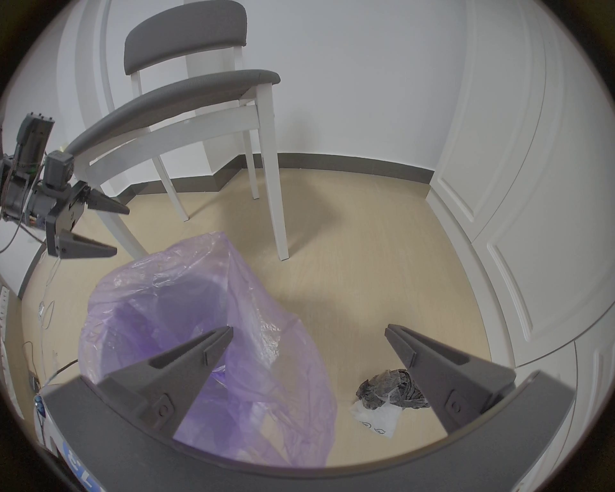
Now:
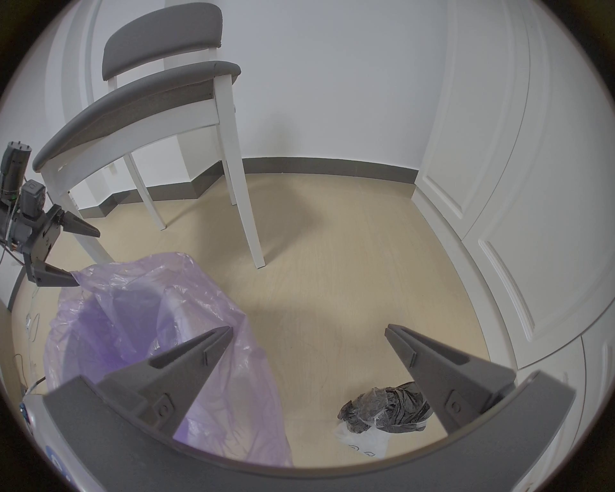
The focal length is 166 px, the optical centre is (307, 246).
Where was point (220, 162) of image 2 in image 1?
[243, 156]
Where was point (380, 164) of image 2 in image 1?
[396, 163]
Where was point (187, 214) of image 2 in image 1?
[209, 206]
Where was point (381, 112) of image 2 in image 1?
[399, 112]
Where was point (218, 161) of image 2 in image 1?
[239, 155]
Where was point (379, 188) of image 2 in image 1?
[394, 187]
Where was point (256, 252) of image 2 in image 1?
[281, 245]
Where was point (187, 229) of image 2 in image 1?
[211, 221]
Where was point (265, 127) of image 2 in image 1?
[286, 123]
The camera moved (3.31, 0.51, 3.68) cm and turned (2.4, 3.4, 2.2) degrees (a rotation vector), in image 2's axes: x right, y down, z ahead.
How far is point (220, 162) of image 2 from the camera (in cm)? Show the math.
Match in image 1: (243, 156)
Lens distortion: too large to triangulate
Depth by eye ~ 84.8 cm
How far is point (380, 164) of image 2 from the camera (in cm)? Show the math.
Match in image 1: (396, 163)
Lens distortion: too large to triangulate
Depth by eye ~ 82.0 cm
